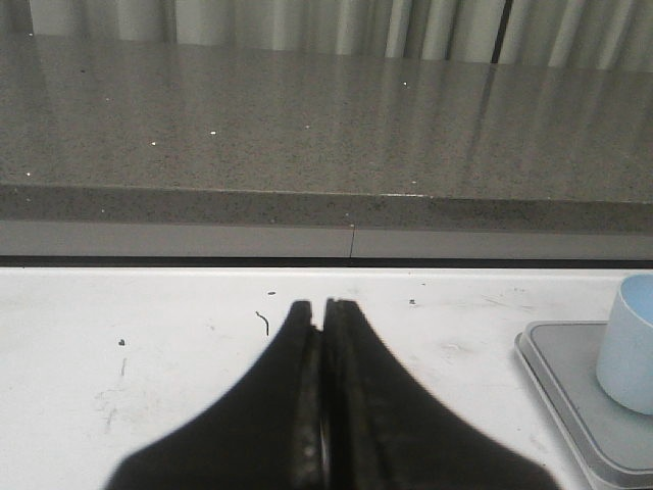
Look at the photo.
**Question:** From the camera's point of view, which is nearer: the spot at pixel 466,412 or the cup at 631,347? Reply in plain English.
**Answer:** The nearer one is the cup at 631,347.

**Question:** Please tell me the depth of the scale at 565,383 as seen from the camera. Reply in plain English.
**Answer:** It's 15.3 inches away.

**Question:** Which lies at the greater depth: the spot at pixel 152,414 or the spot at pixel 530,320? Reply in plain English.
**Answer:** The spot at pixel 530,320.

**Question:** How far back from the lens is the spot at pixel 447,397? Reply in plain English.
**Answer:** Around 16.4 inches.

